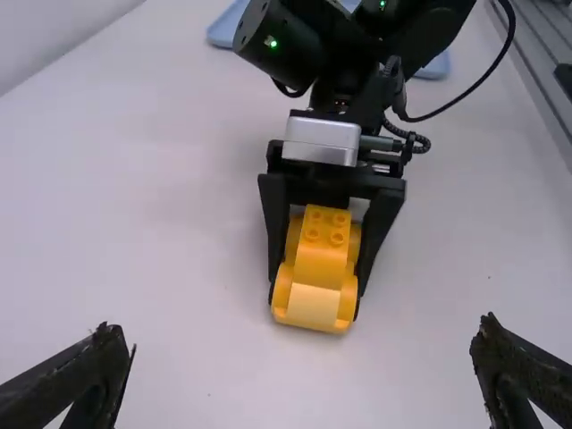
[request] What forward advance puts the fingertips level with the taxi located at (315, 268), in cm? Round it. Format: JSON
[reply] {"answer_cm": 12}
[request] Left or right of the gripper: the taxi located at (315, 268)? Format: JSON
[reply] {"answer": "right"}
